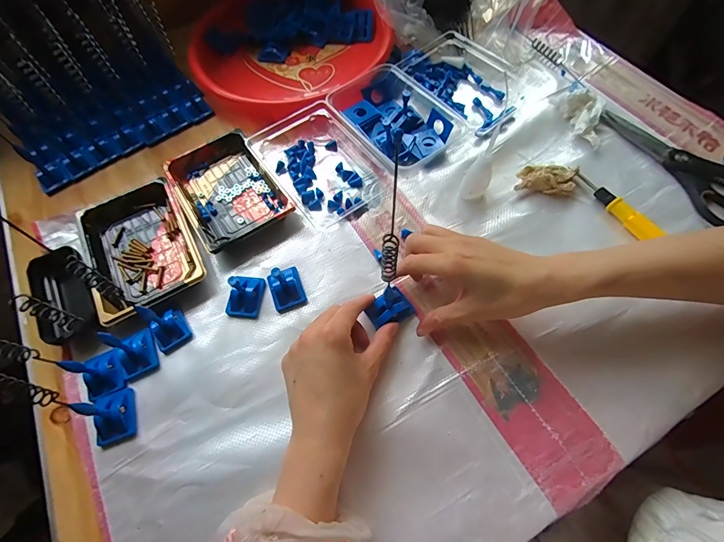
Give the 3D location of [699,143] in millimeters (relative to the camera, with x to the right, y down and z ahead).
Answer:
(424, -161, 457)

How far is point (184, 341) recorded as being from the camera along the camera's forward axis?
0.374 m

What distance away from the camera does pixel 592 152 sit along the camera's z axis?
0.449 m

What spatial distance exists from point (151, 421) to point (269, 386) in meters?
0.113

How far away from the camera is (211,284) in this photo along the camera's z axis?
40.5 cm

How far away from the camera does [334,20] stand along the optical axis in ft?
1.862

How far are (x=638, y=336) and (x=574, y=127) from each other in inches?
10.75

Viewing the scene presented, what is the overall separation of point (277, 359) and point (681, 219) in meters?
0.467

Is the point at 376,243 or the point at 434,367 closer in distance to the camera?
the point at 434,367

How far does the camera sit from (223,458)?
32.1cm

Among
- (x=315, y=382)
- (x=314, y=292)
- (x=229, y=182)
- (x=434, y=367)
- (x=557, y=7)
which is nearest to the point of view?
(x=315, y=382)

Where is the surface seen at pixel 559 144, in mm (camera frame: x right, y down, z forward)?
(252, -161, 463)

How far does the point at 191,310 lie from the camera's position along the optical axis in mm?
393

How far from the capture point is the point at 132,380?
0.359 m

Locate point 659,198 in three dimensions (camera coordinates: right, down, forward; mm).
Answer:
(343, -83, 418)

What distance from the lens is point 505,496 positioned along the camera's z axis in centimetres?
29.7

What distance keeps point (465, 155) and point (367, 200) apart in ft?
0.466

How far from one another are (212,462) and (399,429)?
16.7 centimetres

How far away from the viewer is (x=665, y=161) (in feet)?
1.432

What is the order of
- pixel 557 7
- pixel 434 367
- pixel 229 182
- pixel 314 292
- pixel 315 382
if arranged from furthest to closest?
pixel 557 7 > pixel 229 182 > pixel 314 292 > pixel 434 367 > pixel 315 382

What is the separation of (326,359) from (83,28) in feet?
1.627

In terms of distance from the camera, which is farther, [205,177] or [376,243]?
[205,177]

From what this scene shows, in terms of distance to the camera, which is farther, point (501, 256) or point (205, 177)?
point (205, 177)
